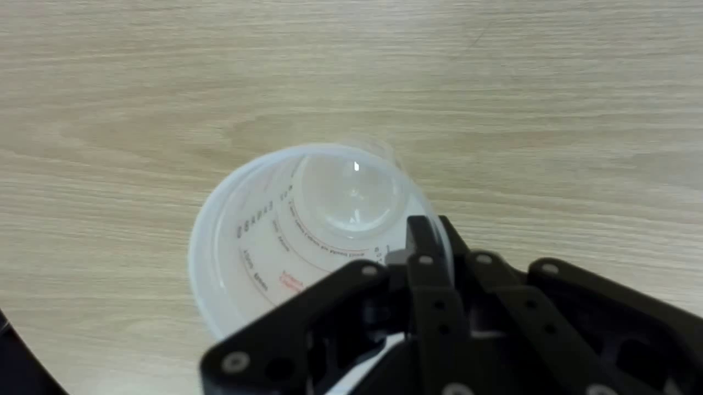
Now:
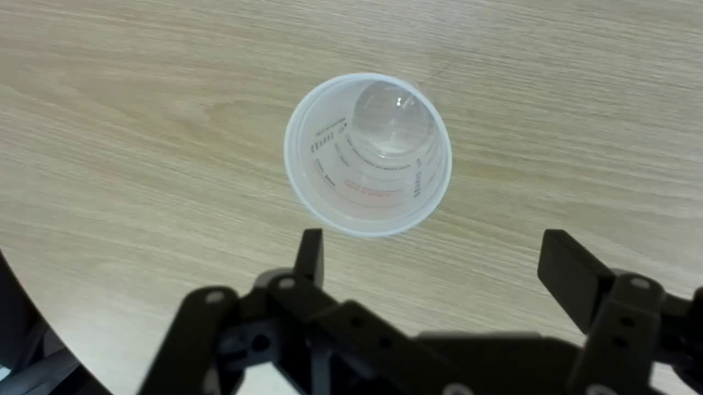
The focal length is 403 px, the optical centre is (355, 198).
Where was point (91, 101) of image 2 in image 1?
[99, 148]
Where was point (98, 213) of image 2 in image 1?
[120, 269]
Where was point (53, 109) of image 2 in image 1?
[58, 165]
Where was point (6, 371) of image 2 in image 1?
out of view
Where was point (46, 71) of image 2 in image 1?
[47, 125]
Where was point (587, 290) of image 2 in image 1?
on the gripper
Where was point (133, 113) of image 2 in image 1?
[147, 152]
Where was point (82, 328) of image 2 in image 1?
out of view
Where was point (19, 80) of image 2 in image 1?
[17, 140]
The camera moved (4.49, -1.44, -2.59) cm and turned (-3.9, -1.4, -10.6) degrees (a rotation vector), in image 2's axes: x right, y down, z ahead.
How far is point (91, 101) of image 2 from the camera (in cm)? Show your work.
Same point in image 1: (99, 148)
Lens distortion: small
Without the rotation = (99, 148) rotated by (3.9, 1.4, 10.6) degrees = (125, 75)
Parallax in x = 125 - 91 = 34 px
Pixels from centre = 125 - 355 = -230 px
Depth = (focal length * move right - pixels from centre * move ahead) / parallax = (403 * 4.49 - (-230) * (-2.59)) / 34 = (1809.47 - 595.7) / 34 = 1213.77 / 34 = 35.7 cm
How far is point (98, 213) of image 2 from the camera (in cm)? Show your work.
Same point in image 1: (120, 269)
Lens distortion: small
Without the rotation = (120, 269) rotated by (3.9, 1.4, 10.6) degrees = (128, 198)
Parallax in x = 128 - 98 = 30 px
Pixels from centre = 128 - 355 = -227 px
Depth = (focal length * move right - pixels from centre * move ahead) / parallax = (403 * 4.49 - (-227) * (-2.59)) / 30 = (1809.47 - 587.93) / 30 = 1221.54 / 30 = 40.7 cm
